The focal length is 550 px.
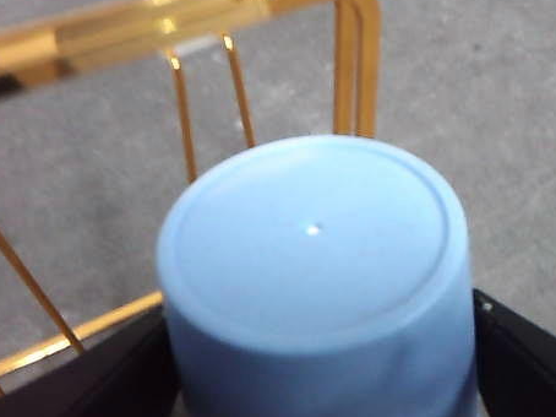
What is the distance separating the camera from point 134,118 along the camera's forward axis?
40.0 cm

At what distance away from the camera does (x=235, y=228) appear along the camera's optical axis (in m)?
0.10

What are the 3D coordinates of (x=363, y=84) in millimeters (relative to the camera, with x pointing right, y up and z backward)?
(25, 36, -160)

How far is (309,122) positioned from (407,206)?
0.939 ft

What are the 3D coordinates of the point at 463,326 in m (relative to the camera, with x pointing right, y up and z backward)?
(0.032, -0.020, -0.094)

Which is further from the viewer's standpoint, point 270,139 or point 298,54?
point 298,54

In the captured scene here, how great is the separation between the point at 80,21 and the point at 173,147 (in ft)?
0.88

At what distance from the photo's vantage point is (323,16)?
18.63 inches

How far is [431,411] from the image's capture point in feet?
0.30

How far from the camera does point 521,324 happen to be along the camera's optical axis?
0.11 metres

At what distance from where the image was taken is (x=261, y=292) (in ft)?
0.29

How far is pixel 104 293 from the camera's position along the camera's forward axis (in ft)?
0.97

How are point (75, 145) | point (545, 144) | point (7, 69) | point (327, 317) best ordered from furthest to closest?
point (75, 145) > point (545, 144) > point (7, 69) > point (327, 317)

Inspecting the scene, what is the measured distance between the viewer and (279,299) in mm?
88

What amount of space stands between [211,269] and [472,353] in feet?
0.17

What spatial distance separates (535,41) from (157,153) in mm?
300

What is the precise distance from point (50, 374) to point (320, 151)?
6.2 cm

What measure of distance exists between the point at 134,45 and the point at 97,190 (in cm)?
25.3

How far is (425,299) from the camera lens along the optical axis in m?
0.08

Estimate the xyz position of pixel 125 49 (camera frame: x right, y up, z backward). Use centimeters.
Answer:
(-3.0, 3.1, -11.2)

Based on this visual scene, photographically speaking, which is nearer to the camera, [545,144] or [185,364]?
[185,364]

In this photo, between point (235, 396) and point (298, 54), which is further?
point (298, 54)

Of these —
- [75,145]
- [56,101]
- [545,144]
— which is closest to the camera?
[545,144]
